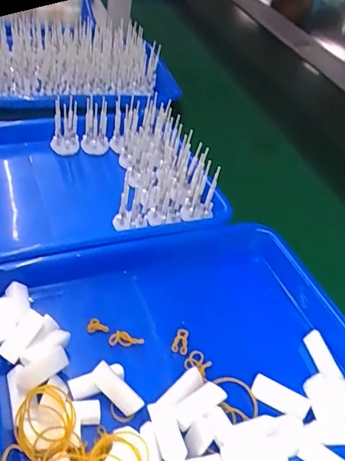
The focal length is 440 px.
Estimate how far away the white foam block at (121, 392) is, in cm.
35.3
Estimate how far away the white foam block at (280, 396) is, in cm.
36.8
